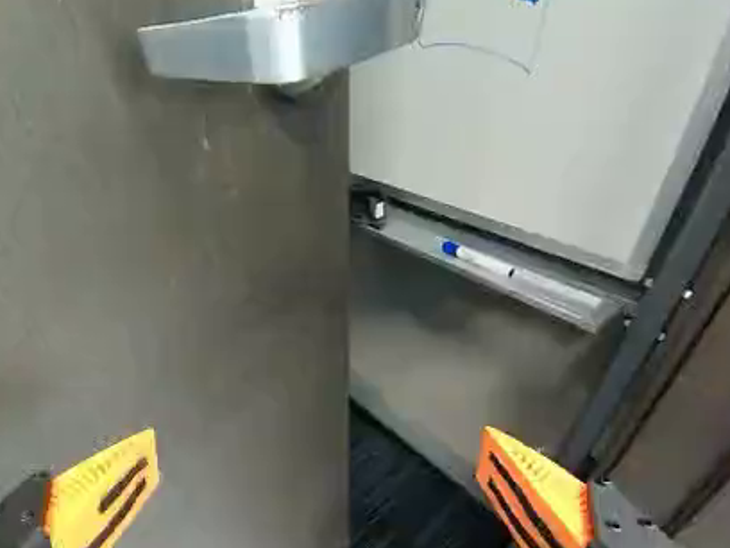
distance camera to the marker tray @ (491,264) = 27 inches
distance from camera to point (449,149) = 28 inches
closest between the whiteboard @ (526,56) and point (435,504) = the whiteboard @ (526,56)
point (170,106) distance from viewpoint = 7 inches
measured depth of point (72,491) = 4 inches
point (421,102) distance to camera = 28 inches
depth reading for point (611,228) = 23 inches
